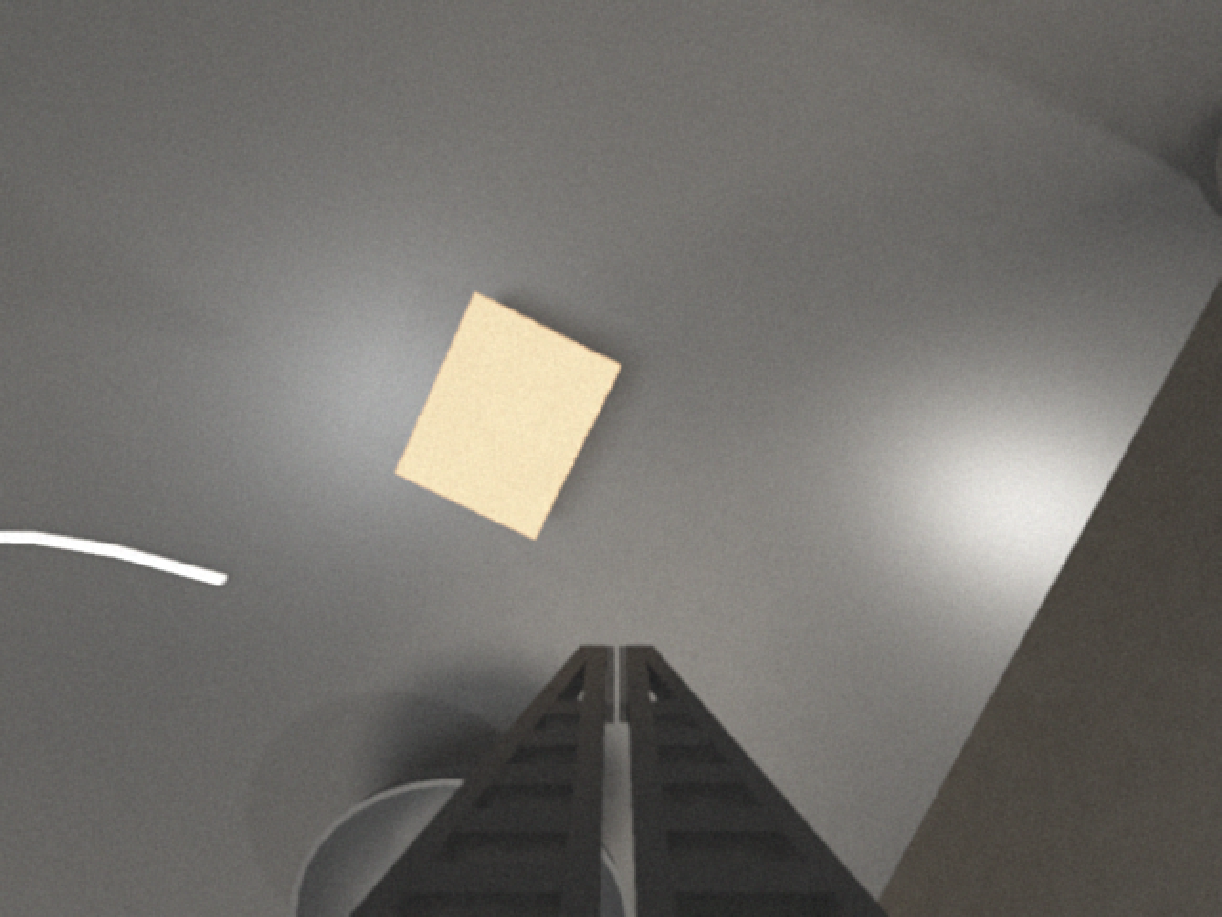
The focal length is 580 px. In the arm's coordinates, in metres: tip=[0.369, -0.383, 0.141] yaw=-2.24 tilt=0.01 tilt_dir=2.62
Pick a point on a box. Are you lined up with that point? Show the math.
Box: pixel (506, 415)
Spot straight below the gripper: (614, 466)
Error right in the image ≈ -0.046 m
Error up in the image ≈ 0.029 m
Image right, in the arm's axes = (cos(yaw), sin(yaw)) = (cos(-2.24), sin(-2.24)) = (-0.620, -0.784)
Image up, in the arm's axes = (-sin(yaw), cos(yaw)) = (0.784, -0.620)
Move = error right · image right + error up · image up = -0.046 · (-0.620, -0.784) + 0.029 · (0.784, -0.620) = (0.051, 0.018) m
New position = tip + move = (0.369, -0.383) + (0.051, 0.018) = (0.420, -0.365) m
Distance to move = √(0.051² + 0.018²) = 0.054 m
Lined up (within 0.02 m)? 0.054 ≥ 0.02, so no
